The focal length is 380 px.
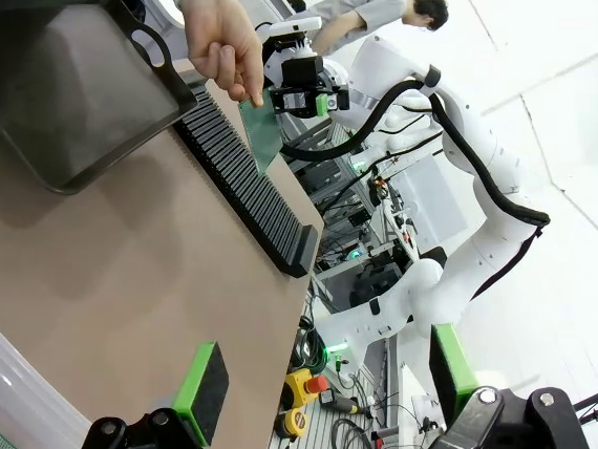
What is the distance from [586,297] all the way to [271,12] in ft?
11.883

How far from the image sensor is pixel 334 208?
2824mm

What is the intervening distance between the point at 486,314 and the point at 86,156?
3387 mm

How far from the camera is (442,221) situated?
2.448 meters

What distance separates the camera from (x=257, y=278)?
0.700 meters

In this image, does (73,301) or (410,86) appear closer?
(73,301)

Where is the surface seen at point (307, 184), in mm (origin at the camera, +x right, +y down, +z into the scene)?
(67, -300, 2813)

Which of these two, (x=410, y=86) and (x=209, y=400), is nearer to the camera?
(x=209, y=400)

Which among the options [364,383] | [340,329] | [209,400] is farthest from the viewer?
[364,383]

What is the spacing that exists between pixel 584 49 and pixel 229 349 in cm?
462.1

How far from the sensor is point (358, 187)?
8.325ft

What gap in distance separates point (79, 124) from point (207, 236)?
283 mm

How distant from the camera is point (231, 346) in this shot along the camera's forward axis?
548mm

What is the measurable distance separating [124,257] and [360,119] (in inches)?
18.02

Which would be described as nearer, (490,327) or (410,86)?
(410,86)

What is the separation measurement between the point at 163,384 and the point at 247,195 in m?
0.438

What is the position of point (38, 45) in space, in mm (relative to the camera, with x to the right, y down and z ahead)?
(-355, -249, 394)

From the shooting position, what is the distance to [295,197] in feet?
3.290

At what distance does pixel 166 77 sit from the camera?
587mm

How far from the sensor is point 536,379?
214.1 centimetres

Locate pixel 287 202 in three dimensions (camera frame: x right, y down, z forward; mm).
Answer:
(-27, -54, 952)

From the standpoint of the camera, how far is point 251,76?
415mm

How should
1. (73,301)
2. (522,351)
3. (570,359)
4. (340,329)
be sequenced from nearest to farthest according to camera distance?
(73,301) → (340,329) → (570,359) → (522,351)
